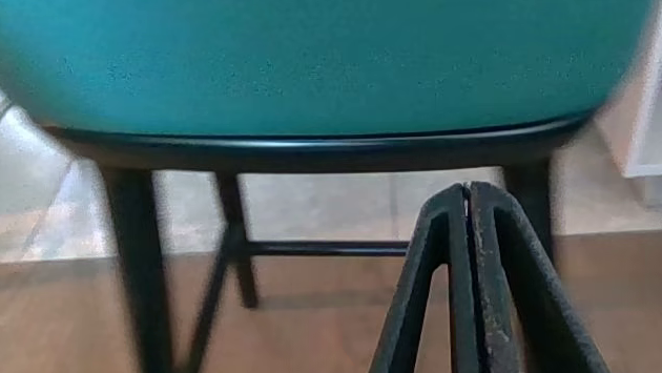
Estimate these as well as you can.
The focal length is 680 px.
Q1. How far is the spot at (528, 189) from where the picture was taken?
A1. about 43.0 centimeters

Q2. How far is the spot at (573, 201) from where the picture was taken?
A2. about 112.4 centimeters

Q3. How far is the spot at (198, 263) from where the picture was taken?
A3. about 109.5 centimeters

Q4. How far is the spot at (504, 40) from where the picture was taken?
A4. about 30.3 centimeters

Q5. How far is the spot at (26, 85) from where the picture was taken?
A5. about 35.5 centimeters

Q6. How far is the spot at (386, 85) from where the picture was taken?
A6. about 31.9 centimeters

